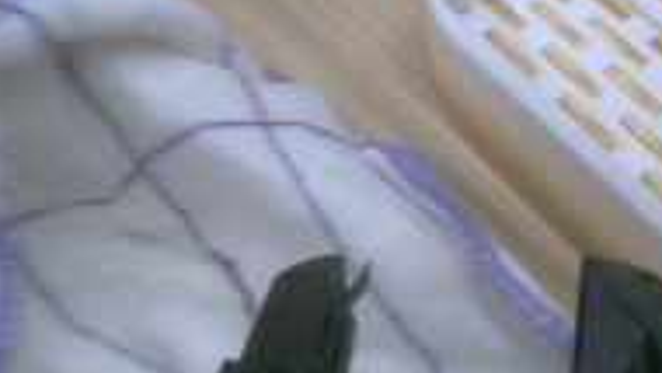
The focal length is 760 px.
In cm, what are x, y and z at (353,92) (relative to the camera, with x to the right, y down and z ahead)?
(0.7, -2.7, 22.8)

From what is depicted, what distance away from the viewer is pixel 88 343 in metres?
0.167

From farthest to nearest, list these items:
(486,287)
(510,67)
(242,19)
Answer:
(242,19)
(510,67)
(486,287)

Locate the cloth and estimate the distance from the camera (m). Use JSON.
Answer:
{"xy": [179, 280], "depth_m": 0.178}

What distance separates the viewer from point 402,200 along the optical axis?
0.593ft

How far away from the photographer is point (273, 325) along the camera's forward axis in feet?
0.268

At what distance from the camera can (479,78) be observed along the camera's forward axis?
0.663 ft

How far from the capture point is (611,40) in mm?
217

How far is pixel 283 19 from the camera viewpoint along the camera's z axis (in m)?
0.247

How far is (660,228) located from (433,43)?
0.083 metres

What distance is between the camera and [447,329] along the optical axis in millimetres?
167

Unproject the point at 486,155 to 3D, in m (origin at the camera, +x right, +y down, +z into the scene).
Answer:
(0.044, -0.009, 0.212)

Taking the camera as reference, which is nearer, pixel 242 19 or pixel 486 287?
pixel 486 287

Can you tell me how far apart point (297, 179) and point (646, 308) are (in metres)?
0.113

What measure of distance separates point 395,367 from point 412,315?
14 millimetres

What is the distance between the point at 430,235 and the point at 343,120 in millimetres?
61

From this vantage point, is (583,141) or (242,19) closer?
(583,141)

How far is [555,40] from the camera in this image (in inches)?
8.60
